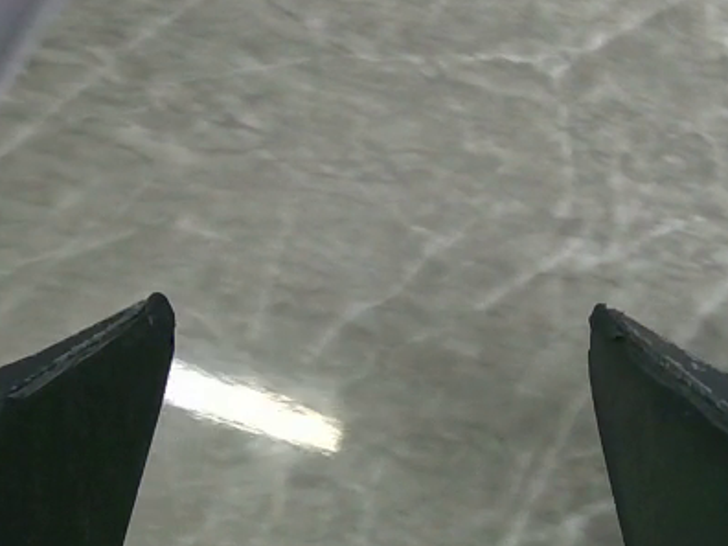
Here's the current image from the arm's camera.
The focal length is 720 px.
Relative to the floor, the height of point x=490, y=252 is 0.0 cm.
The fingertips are 25.6 cm off the floor.
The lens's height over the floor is 40.0 cm.
